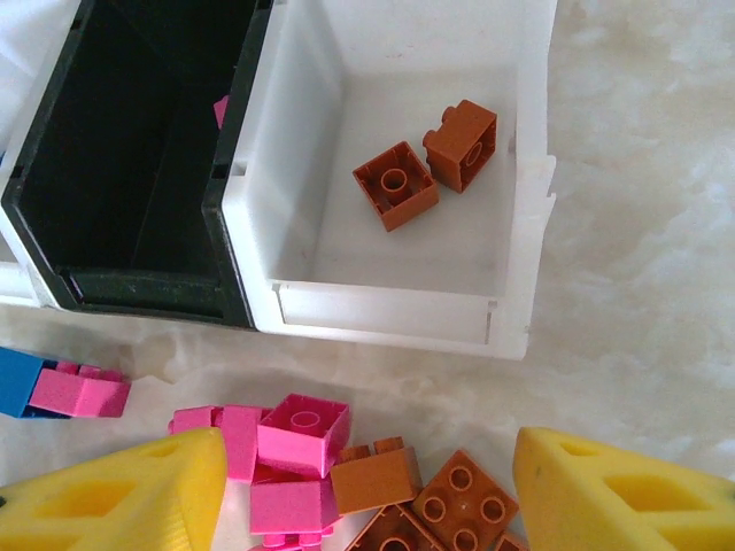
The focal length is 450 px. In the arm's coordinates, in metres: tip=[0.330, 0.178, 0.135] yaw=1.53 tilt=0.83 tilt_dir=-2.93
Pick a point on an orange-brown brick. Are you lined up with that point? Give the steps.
Orange-brown brick: at (384, 479)
Where the gripper would land if it went straight down: (441, 446)
Offset right in the picture ≈ -0.019 m
Offset up in the picture ≈ -0.012 m
Picture right, in the arm's axes = (cos(yaw), sin(yaw)) = (cos(1.53), sin(1.53)) = (0.041, 0.999)
Picture up, in the arm's axes = (-sin(yaw), cos(yaw)) = (-0.999, 0.041)
Move = offset right * picture right + offset up * picture up = -0.019 * (0.041, 0.999) + (-0.012) * (-0.999, 0.041) = (0.011, -0.019) m
Goal = tip + move = (0.330, 0.178) + (0.011, -0.019) = (0.341, 0.159) m
Distance to move = sqrt(0.011^2 + (-0.019)^2) = 0.022 m
Lined up (within 0.02 m)? 0.022 >= 0.02, so no
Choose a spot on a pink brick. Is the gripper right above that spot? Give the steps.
Pink brick: at (302, 436)
Where the gripper would land if it went straight down: (441, 446)
Offset right in the picture ≈ -0.052 m
Offset up in the picture ≈ 0.004 m
Picture right, in the arm's axes = (cos(yaw), sin(yaw)) = (cos(1.53), sin(1.53)) = (0.041, 0.999)
Picture up, in the arm's axes = (-sin(yaw), cos(yaw)) = (-0.999, 0.041)
Move = offset right * picture right + offset up * picture up = -0.052 * (0.041, 0.999) + 0.004 * (-0.999, 0.041) = (-0.006, -0.052) m
Goal = tip + move = (0.330, 0.178) + (-0.006, -0.052) = (0.324, 0.126) m
Distance to move = sqrt((-0.006)^2 + (-0.052)^2) = 0.052 m
Lined up (within 0.02 m)? 0.052 >= 0.02, so no
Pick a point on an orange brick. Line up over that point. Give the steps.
Orange brick: at (461, 148)
Where the gripper would land if it went straight down: (441, 446)
Offset right in the picture ≈ 0.022 m
Offset up in the picture ≈ 0.132 m
Picture right, in the arm's axes = (cos(yaw), sin(yaw)) = (cos(1.53), sin(1.53)) = (0.041, 0.999)
Picture up, in the arm's axes = (-sin(yaw), cos(yaw)) = (-0.999, 0.041)
Move = offset right * picture right + offset up * picture up = 0.022 * (0.041, 0.999) + 0.132 * (-0.999, 0.041) = (-0.131, 0.027) m
Goal = tip + move = (0.330, 0.178) + (-0.131, 0.027) = (0.199, 0.205) m
Distance to move = sqrt((-0.131)^2 + 0.027^2) = 0.134 m
Already lined up (within 0.02 m)? 0.134 >= 0.02, so no
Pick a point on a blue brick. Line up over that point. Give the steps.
Blue brick: at (21, 367)
Where the gripper would land if it went straight down: (441, 446)
Offset right in the picture ≈ -0.217 m
Offset up in the picture ≈ 0.039 m
Picture right, in the arm's axes = (cos(yaw), sin(yaw)) = (cos(1.53), sin(1.53)) = (0.041, 0.999)
Picture up, in the arm's axes = (-sin(yaw), cos(yaw)) = (-0.999, 0.041)
Move = offset right * picture right + offset up * picture up = -0.217 * (0.041, 0.999) + 0.039 * (-0.999, 0.041) = (-0.048, -0.215) m
Goal = tip + move = (0.330, 0.178) + (-0.048, -0.215) = (0.282, -0.037) m
Distance to move = sqrt((-0.048)^2 + (-0.215)^2) = 0.220 m
Already lined up (within 0.02 m)? 0.220 >= 0.02, so no
